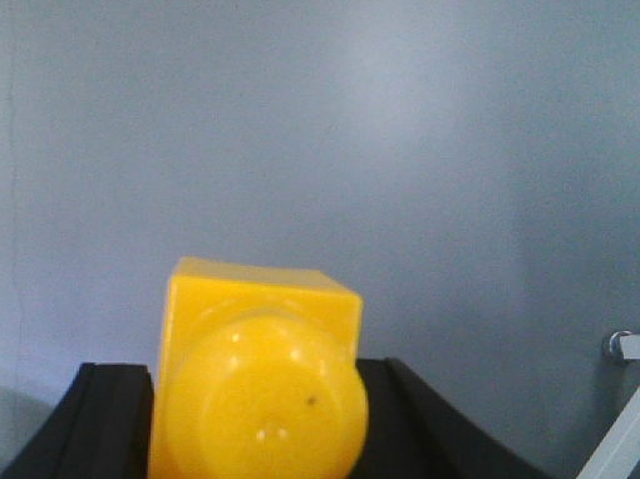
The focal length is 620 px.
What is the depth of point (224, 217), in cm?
112.8
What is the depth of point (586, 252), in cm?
120.3
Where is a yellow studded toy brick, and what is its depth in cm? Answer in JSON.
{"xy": [260, 415], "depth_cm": 9.7}
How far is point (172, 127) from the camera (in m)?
1.145
